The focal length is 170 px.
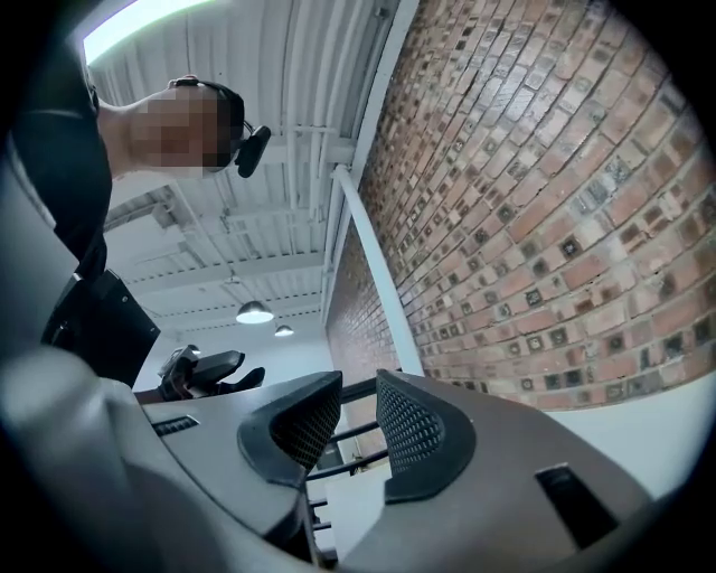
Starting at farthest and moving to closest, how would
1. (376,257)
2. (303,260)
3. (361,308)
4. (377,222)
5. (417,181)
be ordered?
(303,260), (361,308), (377,222), (376,257), (417,181)

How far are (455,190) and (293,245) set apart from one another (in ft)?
9.209

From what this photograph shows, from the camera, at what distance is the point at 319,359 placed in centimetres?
474.9

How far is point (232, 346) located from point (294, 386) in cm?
577.1

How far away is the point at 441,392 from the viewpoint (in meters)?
0.073

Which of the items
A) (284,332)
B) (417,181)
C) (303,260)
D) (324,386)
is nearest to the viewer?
(324,386)

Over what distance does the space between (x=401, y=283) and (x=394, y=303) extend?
244 millimetres

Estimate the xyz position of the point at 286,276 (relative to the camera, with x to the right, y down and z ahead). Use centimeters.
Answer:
(-163.5, -21.5, 370.0)

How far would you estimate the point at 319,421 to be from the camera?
7.8 cm

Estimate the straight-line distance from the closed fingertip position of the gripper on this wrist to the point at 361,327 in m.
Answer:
1.886

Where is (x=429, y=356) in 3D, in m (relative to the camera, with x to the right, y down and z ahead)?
(0.389, 0.386, 0.854)

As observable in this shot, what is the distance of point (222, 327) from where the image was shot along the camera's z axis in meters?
4.316

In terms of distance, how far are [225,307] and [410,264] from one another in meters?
5.076

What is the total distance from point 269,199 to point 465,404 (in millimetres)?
2494

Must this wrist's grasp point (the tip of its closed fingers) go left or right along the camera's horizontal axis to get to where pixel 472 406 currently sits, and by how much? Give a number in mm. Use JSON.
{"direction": "right", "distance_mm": 57}

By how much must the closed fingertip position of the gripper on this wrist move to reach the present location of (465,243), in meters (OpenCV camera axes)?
(0.414, -0.216, 0.461)

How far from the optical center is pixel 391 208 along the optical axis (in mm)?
1017

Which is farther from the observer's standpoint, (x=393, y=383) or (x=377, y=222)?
(x=377, y=222)

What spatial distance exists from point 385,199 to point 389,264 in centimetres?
44.5

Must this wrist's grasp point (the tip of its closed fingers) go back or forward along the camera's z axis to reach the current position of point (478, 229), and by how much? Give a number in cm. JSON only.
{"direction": "forward", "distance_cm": 40.1}

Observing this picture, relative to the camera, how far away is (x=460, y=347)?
64.5cm

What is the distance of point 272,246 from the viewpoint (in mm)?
2726

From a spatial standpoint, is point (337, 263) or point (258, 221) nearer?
point (258, 221)

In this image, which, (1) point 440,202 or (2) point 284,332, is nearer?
(1) point 440,202

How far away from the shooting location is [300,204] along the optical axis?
6.661 feet

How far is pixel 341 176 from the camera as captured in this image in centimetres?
127.4

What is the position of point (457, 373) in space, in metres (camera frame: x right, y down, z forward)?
(0.453, 0.399, 0.663)
